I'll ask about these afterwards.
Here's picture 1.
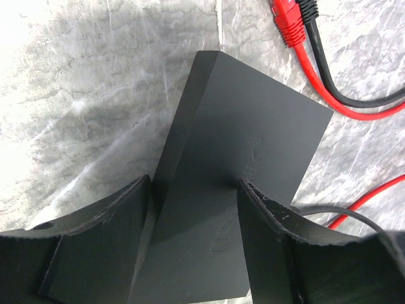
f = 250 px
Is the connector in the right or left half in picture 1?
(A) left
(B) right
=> B
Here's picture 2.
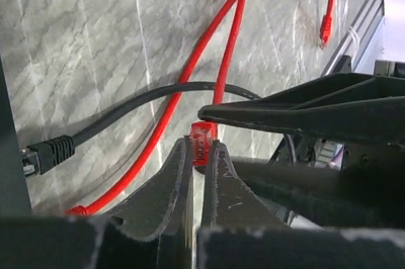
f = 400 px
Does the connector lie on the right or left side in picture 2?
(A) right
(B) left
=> B
